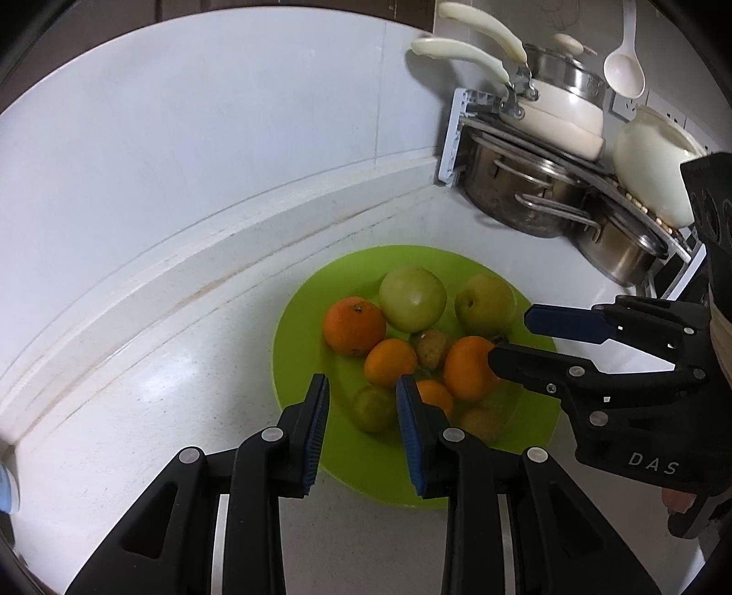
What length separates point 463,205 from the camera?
0.378 m

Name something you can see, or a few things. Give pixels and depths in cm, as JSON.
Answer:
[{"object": "small green fruit", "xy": [373, 407], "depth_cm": 15.9}]

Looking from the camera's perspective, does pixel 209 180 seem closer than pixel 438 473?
No

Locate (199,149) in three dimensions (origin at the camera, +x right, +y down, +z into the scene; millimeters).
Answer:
(-131, -129, 170)

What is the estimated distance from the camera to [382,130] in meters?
0.294

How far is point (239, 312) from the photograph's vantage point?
22.8 centimetres

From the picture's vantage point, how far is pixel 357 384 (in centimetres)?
18.6

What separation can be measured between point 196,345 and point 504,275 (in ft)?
1.022

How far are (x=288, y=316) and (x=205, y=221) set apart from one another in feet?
0.398

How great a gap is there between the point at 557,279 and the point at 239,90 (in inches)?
15.24

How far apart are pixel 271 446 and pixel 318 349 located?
0.125 meters

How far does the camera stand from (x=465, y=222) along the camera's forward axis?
347 millimetres

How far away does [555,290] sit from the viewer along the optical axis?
0.272 m

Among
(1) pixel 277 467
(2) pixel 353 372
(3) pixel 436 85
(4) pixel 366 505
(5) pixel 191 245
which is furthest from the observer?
(3) pixel 436 85

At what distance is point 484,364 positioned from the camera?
15.6cm

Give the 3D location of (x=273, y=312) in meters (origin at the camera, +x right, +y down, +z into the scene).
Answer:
(-0.076, 0.002, 0.231)

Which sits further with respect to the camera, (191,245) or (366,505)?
(191,245)

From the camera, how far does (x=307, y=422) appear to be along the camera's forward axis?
3.22 inches
